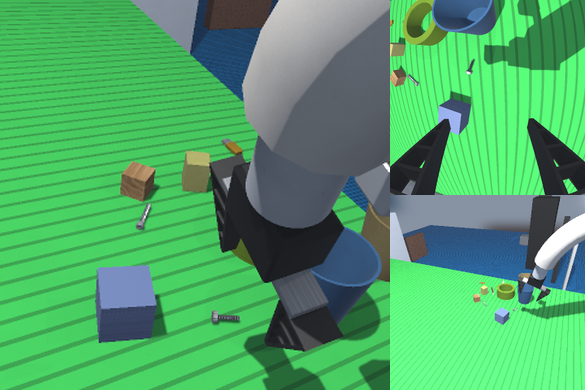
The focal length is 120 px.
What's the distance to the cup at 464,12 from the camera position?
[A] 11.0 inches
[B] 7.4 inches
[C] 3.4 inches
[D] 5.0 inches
B

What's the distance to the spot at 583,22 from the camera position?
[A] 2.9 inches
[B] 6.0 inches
B

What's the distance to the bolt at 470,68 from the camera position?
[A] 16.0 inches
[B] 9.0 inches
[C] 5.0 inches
B

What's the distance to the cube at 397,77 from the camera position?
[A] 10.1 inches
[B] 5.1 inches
A

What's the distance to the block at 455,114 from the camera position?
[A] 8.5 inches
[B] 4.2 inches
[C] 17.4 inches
A

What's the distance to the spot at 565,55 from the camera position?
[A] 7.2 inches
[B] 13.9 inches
A

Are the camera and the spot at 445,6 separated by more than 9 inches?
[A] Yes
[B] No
B

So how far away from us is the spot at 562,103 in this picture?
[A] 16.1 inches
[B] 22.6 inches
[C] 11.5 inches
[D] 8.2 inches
D

